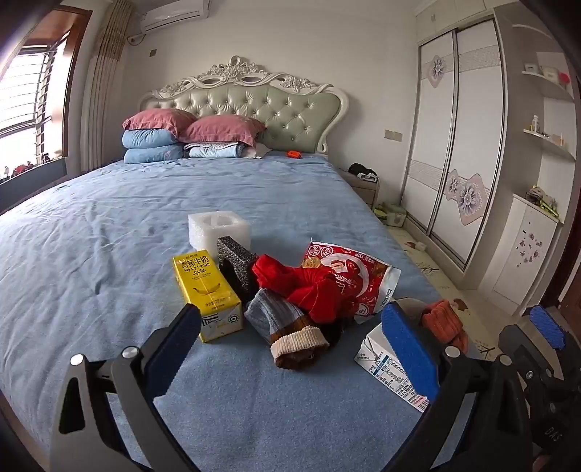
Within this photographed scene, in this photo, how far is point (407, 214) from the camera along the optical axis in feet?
6.599

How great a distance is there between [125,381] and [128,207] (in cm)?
65.6

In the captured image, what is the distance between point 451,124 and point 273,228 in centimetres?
176.2

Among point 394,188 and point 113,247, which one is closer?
point 113,247

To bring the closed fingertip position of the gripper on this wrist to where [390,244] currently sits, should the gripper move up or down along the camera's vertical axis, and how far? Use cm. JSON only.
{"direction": "up", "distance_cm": 3.2}

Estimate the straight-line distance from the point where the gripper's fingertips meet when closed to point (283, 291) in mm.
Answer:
74

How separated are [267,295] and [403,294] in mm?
221

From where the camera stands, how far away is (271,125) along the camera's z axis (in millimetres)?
1792

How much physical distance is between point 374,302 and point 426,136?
2094 mm

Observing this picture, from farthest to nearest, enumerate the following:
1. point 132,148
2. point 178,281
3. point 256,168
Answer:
point 132,148
point 256,168
point 178,281

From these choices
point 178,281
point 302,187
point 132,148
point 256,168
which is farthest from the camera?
point 132,148

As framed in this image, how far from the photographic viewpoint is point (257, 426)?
124 mm

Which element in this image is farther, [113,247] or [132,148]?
[132,148]

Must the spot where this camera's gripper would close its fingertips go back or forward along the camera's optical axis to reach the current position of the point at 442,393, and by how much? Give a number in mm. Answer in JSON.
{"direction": "back", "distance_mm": 86}

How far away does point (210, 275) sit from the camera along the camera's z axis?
236 mm

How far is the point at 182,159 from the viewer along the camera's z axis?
142.5 centimetres

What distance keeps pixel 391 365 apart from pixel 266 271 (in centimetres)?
14.1

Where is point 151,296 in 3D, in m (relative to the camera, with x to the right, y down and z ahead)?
(-0.180, 0.068, 0.242)

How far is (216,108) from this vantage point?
67.72 inches

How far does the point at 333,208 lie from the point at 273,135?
59.16 inches

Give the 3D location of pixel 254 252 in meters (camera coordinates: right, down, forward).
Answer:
(-0.062, 0.016, 0.367)

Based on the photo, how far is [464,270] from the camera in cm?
116.1

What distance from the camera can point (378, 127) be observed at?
6.127 feet

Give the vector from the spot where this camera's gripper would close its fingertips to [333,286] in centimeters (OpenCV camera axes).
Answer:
(3.9, 0.5, 7.1)

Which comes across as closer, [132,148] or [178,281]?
[178,281]

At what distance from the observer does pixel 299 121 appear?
5.818 feet

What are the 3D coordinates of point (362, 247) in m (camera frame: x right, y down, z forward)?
(0.144, 0.009, 0.437)
